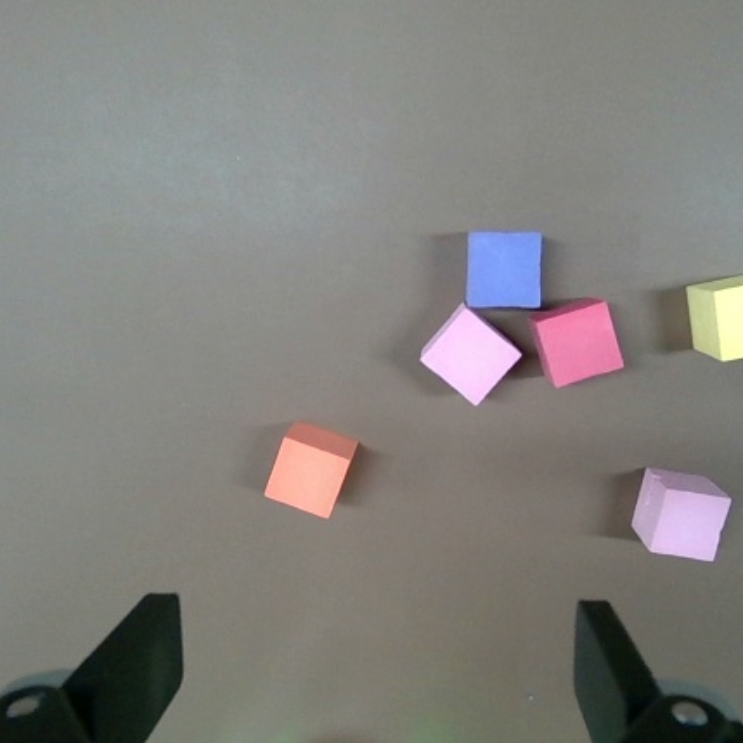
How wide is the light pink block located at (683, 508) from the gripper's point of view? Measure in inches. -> 3.0 inches
